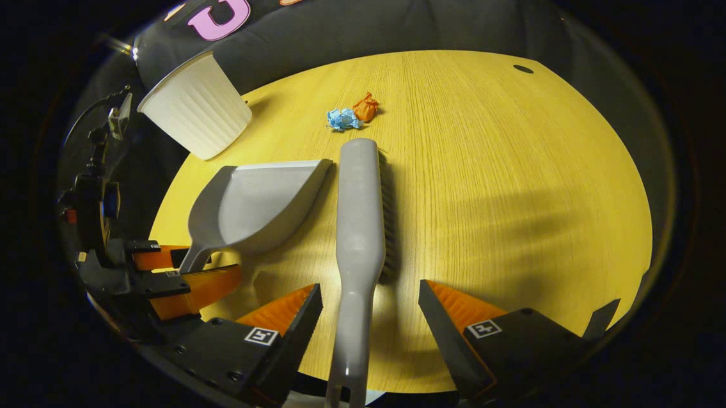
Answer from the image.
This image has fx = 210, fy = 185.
the scraps at column 348, row 116 distance from viewpoint: 26 cm
sensor-to-dustpan at column 250, row 203 distance: 26 cm
sensor-to-spot at pixel column 429, row 94 distance: 28 cm
the grey broom at column 360, row 214/the spot at pixel column 335, row 278 farther from lens: the spot at pixel column 335, row 278
lens-to-spot at pixel column 280, row 181 distance: 26 cm
closest to lens, the spot at pixel column 325, row 292 or the spot at pixel column 400, row 110: the spot at pixel column 325, row 292
the spot at pixel column 255, row 156 camera range: 32 cm
